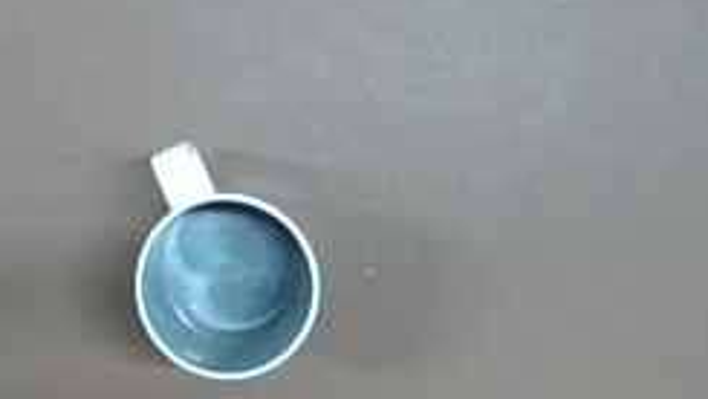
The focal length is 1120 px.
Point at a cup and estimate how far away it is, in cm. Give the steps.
Pixel: (229, 290)
Endpoints: (215, 376), (240, 195)
Size in the image = √((240 − 215)² + (376 − 195)²) = 183 px
True size ≈ 9.2 cm
Distance from the camera = focal length × true size / size in the image = 1120 × 9.2 / 183 = 56.3 cm
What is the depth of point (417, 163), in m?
0.584
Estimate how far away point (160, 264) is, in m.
0.570
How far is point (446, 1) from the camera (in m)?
0.574
